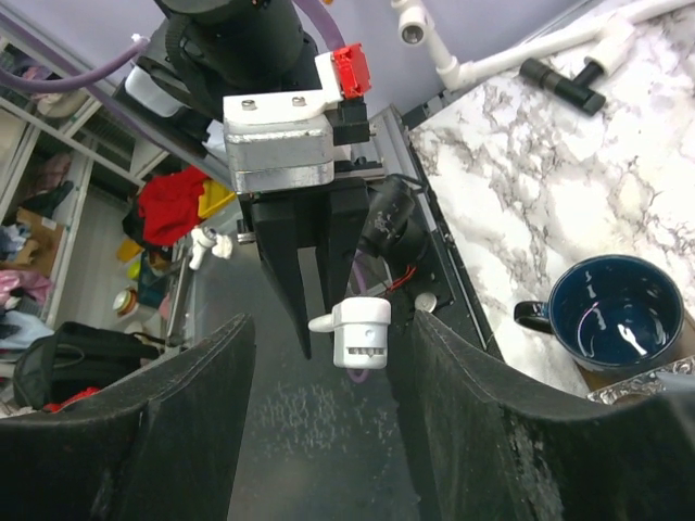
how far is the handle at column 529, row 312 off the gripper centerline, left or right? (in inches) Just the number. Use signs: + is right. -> +6.2
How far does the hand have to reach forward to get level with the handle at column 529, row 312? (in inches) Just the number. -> 4.7
